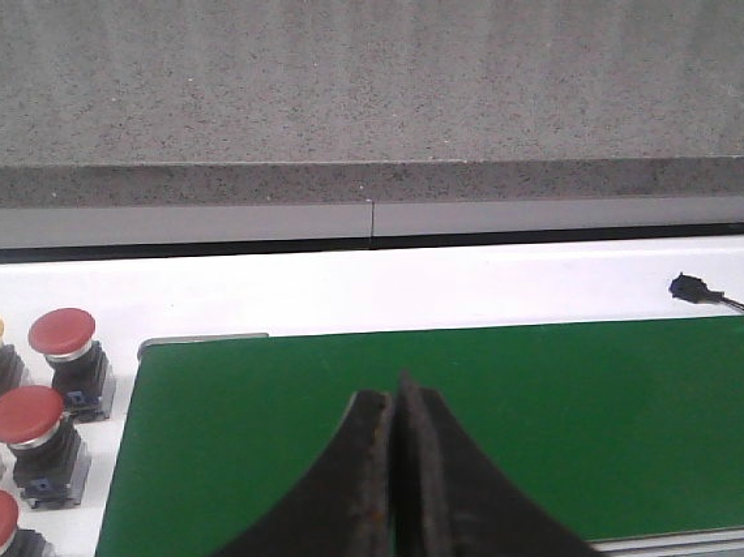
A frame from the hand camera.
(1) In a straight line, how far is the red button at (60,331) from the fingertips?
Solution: Approximately 34.9 cm.
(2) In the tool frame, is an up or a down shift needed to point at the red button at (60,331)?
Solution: Down.
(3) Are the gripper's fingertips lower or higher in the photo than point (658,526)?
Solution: Higher.
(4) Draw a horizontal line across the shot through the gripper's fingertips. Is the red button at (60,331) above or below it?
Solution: Above.
